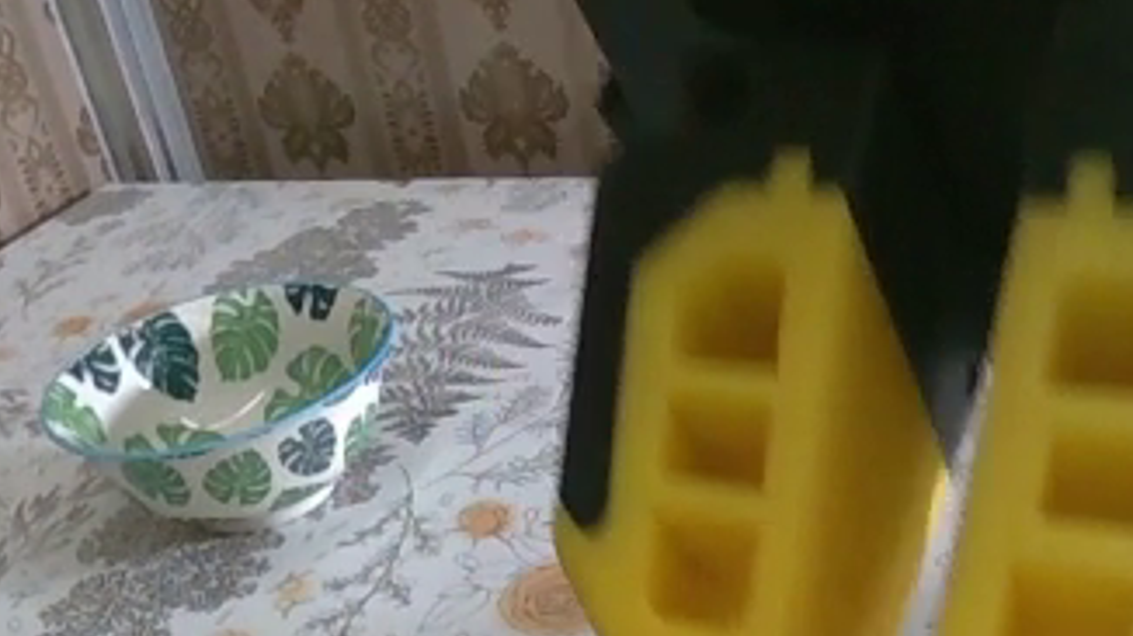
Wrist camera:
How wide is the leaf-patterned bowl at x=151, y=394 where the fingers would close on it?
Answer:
0.112 metres
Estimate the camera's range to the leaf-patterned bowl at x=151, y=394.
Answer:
0.501 metres
